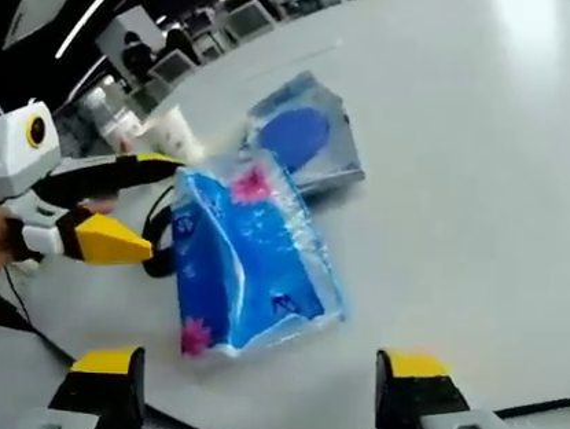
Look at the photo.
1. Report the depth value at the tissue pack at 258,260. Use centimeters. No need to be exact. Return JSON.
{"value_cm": 18}
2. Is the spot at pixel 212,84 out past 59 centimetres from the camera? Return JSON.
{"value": true}
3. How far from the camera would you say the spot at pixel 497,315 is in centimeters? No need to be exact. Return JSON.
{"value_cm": 11}
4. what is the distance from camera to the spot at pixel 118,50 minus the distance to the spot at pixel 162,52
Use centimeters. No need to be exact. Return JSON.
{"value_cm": 118}
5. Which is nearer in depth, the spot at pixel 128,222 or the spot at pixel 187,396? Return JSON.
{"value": "spot at pixel 187,396"}
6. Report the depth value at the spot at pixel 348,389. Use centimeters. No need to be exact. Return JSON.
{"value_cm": 12}
